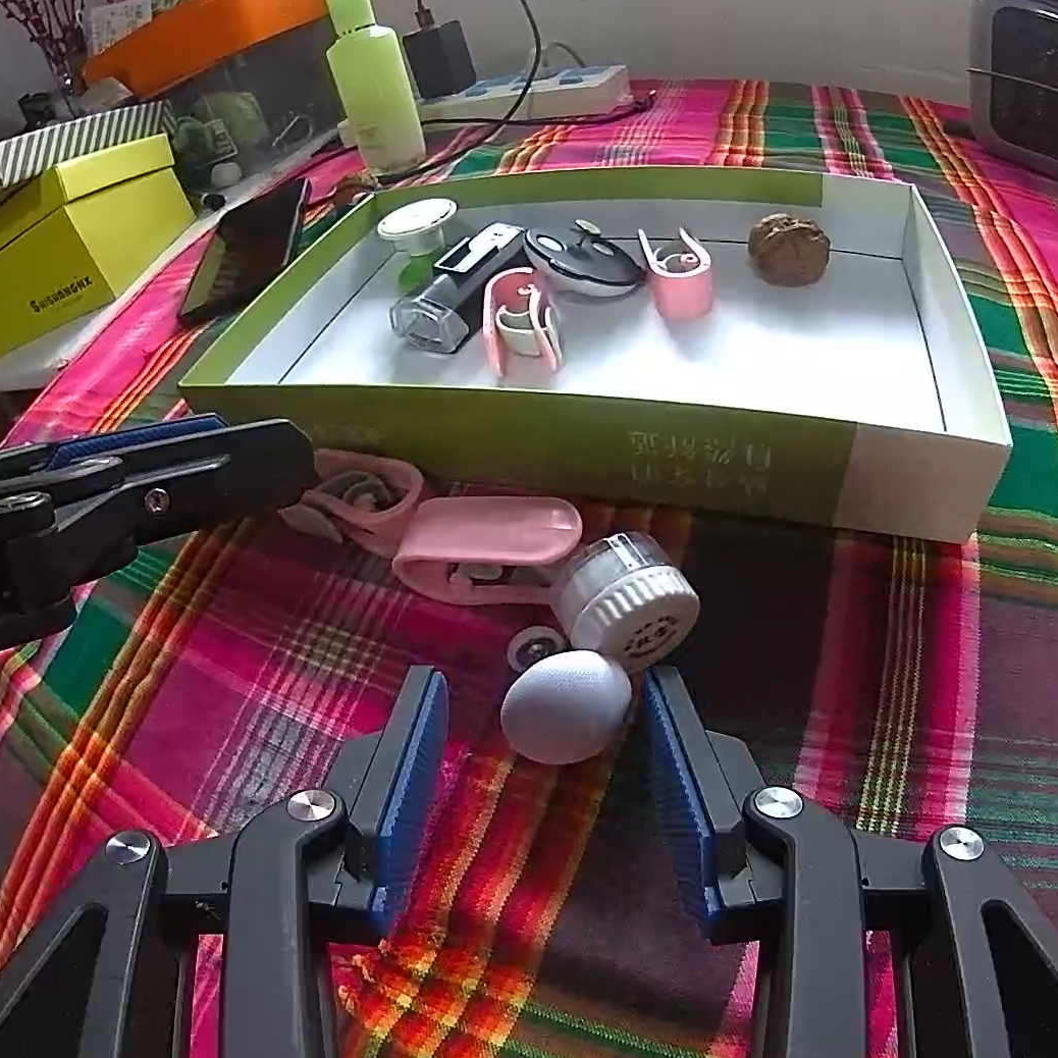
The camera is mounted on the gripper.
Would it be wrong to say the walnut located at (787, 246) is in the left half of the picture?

Yes

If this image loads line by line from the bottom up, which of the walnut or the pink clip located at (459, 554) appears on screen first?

The pink clip

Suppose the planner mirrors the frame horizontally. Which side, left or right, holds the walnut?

Left

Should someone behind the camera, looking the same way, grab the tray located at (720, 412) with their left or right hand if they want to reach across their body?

Left

